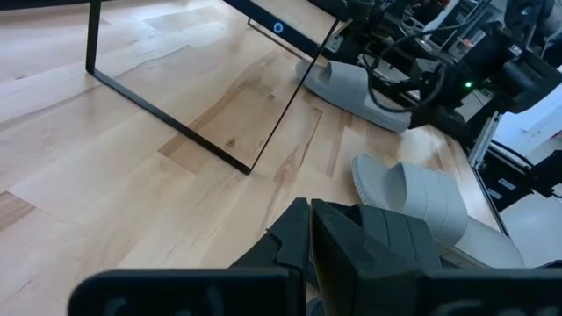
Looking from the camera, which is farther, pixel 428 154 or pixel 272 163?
pixel 428 154

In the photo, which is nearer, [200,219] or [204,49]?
[200,219]

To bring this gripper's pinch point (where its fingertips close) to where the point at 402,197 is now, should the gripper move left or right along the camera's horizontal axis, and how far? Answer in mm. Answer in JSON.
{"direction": "right", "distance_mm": 132}

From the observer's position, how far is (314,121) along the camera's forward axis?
0.467m

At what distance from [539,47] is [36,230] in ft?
2.088

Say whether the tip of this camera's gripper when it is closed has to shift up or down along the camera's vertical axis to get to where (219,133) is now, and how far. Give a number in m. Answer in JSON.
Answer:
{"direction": "up", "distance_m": 0.052}

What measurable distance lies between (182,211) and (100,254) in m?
0.070

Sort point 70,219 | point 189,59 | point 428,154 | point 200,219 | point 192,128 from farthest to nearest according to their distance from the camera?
1. point 428,154
2. point 189,59
3. point 192,128
4. point 200,219
5. point 70,219

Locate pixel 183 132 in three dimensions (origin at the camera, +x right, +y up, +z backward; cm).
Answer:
(-11.6, 3.3, -32.7)

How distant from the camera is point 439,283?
34mm

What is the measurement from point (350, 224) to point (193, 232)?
20.1 centimetres

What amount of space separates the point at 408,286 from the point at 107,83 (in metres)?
0.379

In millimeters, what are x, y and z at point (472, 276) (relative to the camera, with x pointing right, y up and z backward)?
(23, -14, -34)

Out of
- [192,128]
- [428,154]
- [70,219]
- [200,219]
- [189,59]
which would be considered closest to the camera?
[70,219]

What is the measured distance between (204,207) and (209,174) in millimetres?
42

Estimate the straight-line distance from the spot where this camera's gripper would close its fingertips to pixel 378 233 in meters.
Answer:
0.155

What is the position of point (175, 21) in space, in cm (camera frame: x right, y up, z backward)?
(-18.9, 24.4, -49.3)

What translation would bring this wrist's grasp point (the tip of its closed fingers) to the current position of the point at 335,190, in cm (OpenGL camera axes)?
(5.9, -1.9, -26.4)

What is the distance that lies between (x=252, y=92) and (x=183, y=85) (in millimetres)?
105

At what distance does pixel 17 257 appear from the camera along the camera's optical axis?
18.6 centimetres

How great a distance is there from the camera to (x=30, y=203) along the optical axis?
0.211 m

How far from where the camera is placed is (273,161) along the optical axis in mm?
355

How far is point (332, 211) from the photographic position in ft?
0.300

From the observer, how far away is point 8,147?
0.231 metres

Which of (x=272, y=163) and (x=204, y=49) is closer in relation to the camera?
(x=272, y=163)

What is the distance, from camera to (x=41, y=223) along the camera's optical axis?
0.673ft

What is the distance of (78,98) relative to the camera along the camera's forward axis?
29.5 cm
